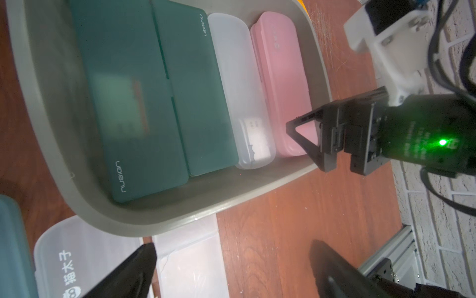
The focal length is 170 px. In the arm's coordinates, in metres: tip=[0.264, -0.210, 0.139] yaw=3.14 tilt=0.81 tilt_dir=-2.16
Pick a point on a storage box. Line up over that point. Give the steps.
Storage box: at (180, 219)
Going straight down, the gripper lands at: (198, 224)
Offset right in the picture ~ -0.017 m
Offset up in the picture ~ 0.005 m
Picture right, in the arm's axes = (cos(yaw), sin(yaw)) = (cos(3.14), sin(3.14)) = (-1.000, 0.002)
Picture up, in the arm's axes = (-sin(yaw), cos(yaw)) = (-0.002, -1.000)
Move = offset right * picture right + offset up * picture up = -0.017 * (-1.000, 0.002) + 0.005 * (-0.002, -1.000) = (0.017, -0.005) m
New position = tip + move = (0.264, -0.210) + (0.017, -0.005) = (0.281, -0.215) m
Distance to move = sqrt(0.017**2 + (-0.005)**2) = 0.018 m
Already lined up (within 0.02 m)? 0.018 < 0.02, so yes
